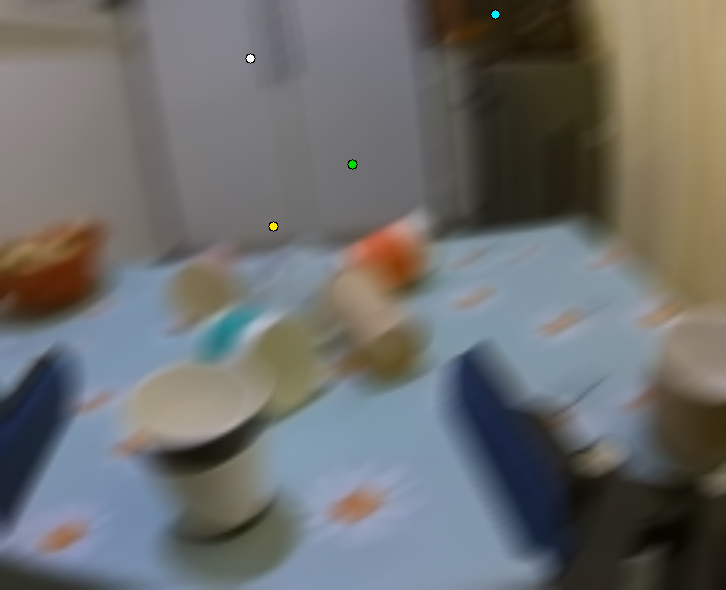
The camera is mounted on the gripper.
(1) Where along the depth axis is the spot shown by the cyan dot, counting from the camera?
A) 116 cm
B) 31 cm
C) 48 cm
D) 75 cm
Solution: A
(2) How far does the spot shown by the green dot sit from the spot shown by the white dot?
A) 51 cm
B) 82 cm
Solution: A
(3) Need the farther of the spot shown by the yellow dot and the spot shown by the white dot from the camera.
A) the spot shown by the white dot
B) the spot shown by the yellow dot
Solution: B
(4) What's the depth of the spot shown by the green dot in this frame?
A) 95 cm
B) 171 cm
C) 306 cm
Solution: B
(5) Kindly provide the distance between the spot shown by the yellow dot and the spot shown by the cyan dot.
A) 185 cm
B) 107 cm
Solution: B
